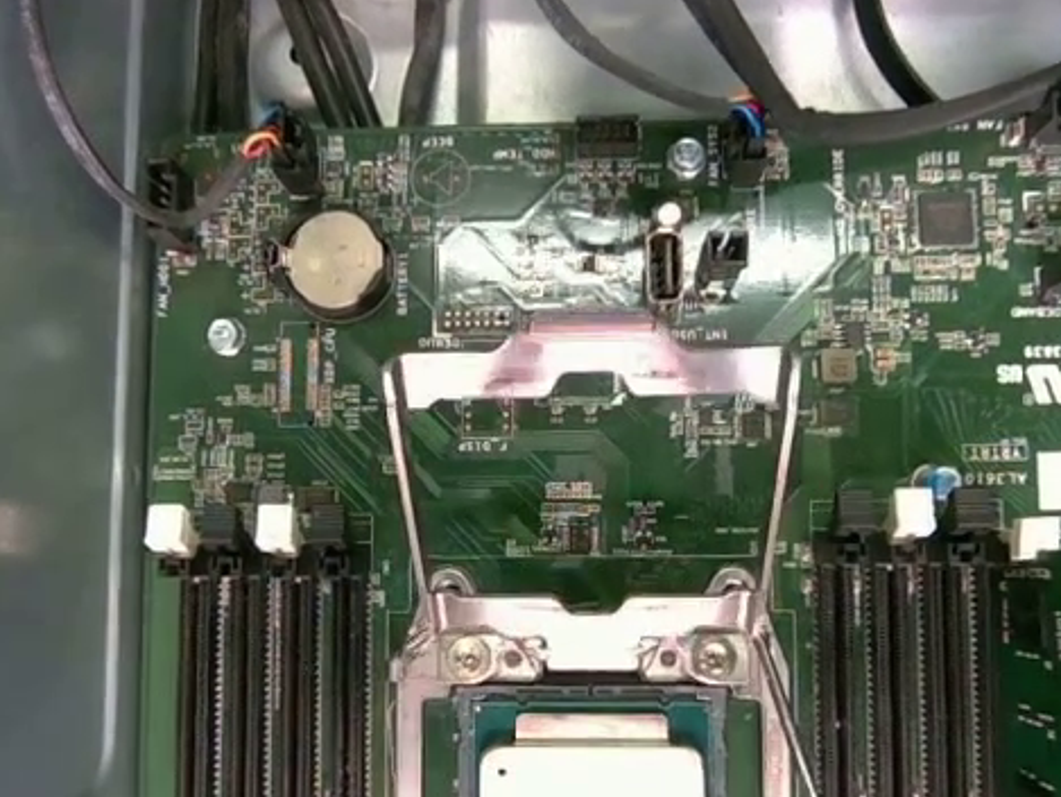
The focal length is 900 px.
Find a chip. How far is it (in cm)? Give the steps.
Position in the image: (946, 225)
Edges: (917, 219), (976, 219)
Size in pixels = 976 - 917 = 59 px
True size ~ 1.2 cm
Depth = focal length * true size / size in pixels = 900 * 1.2 / 59 = 18.3 cm
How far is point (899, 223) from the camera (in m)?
0.179
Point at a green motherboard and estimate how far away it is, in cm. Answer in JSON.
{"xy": [1016, 320], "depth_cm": 17.7}
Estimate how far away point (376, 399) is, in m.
0.181
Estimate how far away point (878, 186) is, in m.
0.180
